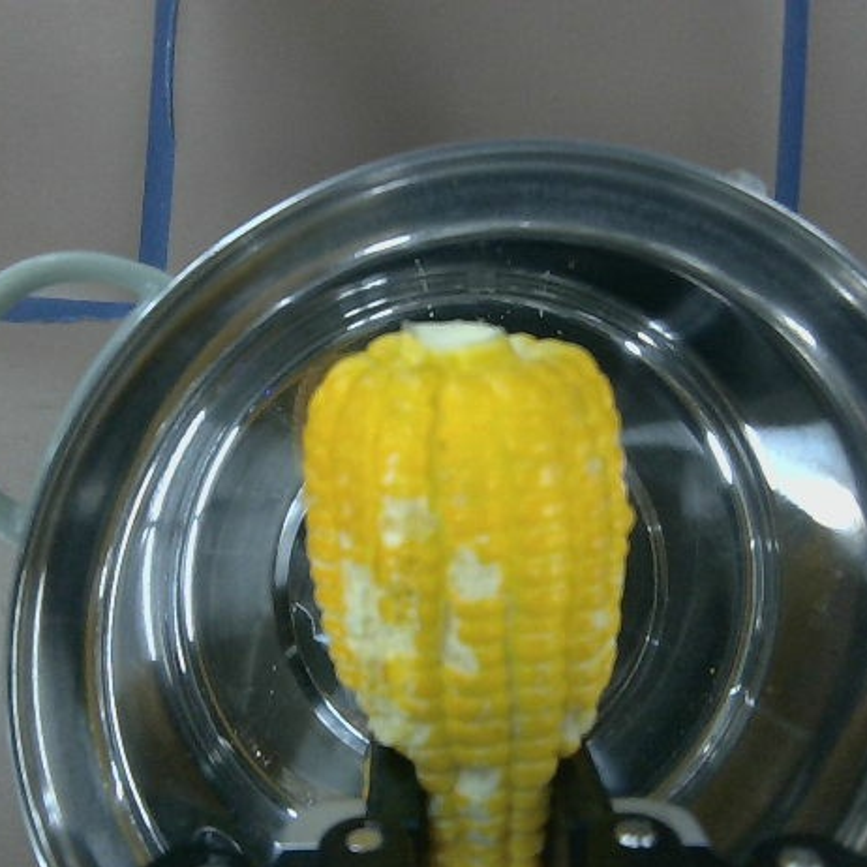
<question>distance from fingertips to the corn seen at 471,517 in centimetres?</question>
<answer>6.2cm</answer>
